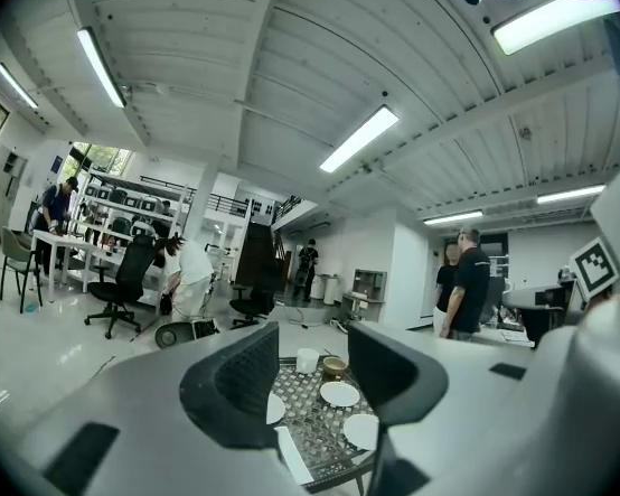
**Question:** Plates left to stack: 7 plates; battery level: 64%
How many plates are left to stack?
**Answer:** 7 plates

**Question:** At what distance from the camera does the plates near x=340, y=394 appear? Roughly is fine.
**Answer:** 2 ft, roughly.

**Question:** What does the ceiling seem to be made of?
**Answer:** Corrugated metal panels

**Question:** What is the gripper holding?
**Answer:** Nothing

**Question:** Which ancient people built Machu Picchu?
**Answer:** The Inca built Machu Picchu in the 15th century.

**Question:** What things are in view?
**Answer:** Plates, a bowl, a cup, a table, office chairs, shelves, stairs, people, ceiling lights

